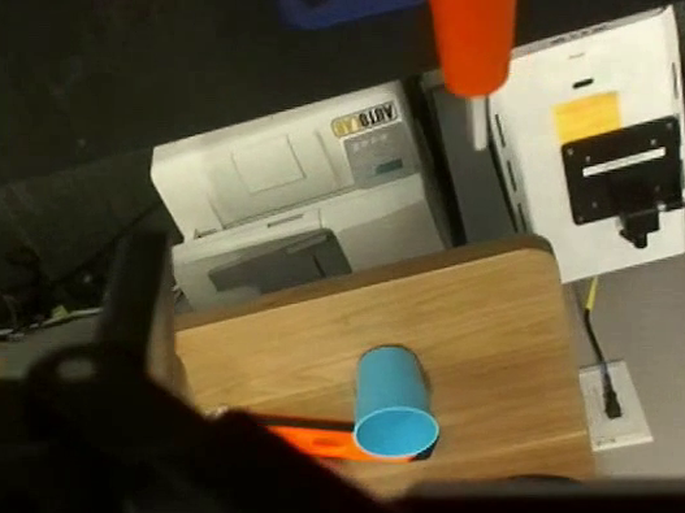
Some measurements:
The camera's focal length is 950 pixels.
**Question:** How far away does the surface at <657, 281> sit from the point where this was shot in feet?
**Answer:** 4.9

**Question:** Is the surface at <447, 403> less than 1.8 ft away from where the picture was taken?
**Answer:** no

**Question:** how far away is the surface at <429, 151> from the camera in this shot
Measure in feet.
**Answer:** 4.5

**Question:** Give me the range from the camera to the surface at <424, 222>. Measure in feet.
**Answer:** 4.4

